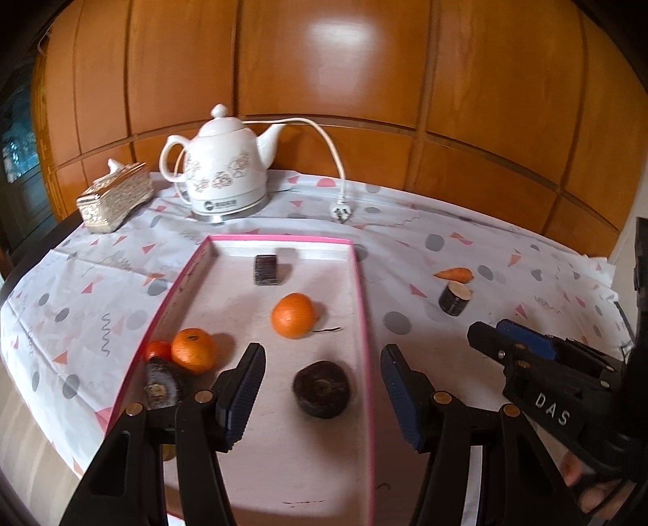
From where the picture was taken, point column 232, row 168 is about 13.5 inches away.
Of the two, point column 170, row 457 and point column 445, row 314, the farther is point column 445, row 314.
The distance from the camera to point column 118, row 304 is 9.5 inches.
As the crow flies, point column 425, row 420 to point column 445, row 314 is 8.8 inches.
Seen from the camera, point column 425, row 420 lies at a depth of 2.7 inches.
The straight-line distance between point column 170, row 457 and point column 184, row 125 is 25.8 inches.
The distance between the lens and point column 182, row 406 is 2.7 inches.
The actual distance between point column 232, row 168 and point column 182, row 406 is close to 14.3 inches.
